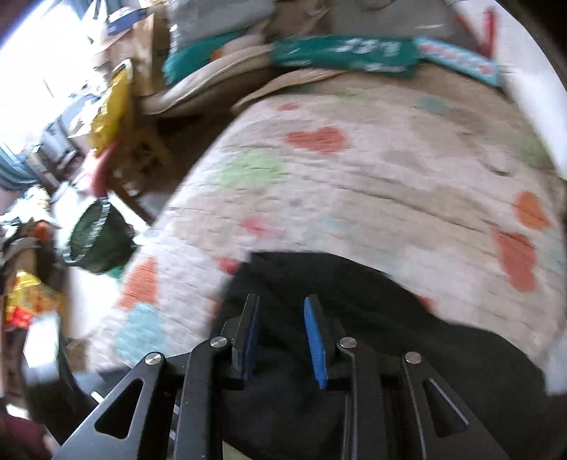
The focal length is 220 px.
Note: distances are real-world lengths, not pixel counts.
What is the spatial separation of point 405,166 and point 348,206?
0.09 metres

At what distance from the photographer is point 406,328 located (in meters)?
0.14

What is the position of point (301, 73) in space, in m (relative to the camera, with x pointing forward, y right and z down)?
(0.353, 0.043, -0.355)

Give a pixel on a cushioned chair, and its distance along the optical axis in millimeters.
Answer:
(198, 88), 412 millimeters

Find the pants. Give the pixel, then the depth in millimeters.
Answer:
(354, 318), 151 millimeters

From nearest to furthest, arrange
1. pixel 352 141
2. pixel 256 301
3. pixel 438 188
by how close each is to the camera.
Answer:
pixel 256 301 → pixel 438 188 → pixel 352 141

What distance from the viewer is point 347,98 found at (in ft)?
1.01

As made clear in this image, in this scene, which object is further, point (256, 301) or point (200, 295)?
point (200, 295)

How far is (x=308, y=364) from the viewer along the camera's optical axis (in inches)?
5.69

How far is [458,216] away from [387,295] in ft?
0.40

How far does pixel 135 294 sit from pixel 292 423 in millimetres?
212

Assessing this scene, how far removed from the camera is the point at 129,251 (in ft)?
2.23

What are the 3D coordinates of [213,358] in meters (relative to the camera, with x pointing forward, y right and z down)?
(0.065, -0.023, 0.040)

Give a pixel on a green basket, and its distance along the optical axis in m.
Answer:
(95, 237), 0.512 m

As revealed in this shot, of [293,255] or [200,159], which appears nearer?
[293,255]

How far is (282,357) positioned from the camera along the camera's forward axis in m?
0.15

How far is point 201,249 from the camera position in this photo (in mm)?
215

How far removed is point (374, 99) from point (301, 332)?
377 mm

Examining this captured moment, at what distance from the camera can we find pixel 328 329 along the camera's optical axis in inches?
3.38

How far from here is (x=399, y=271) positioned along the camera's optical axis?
168 mm

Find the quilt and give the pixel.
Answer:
(354, 176)
